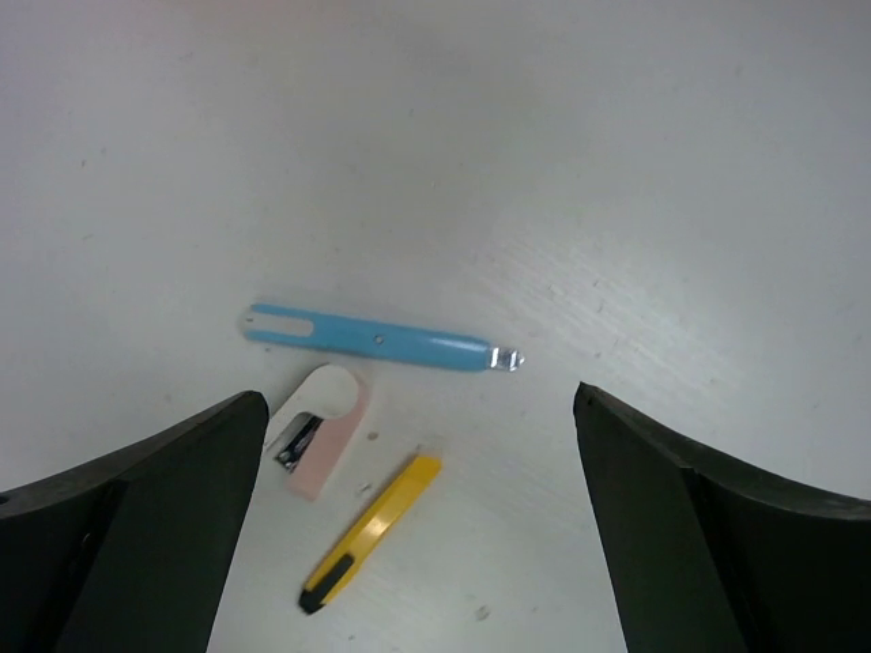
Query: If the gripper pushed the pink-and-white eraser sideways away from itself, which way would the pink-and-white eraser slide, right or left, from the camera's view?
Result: Left
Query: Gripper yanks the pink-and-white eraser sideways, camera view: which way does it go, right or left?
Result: Right
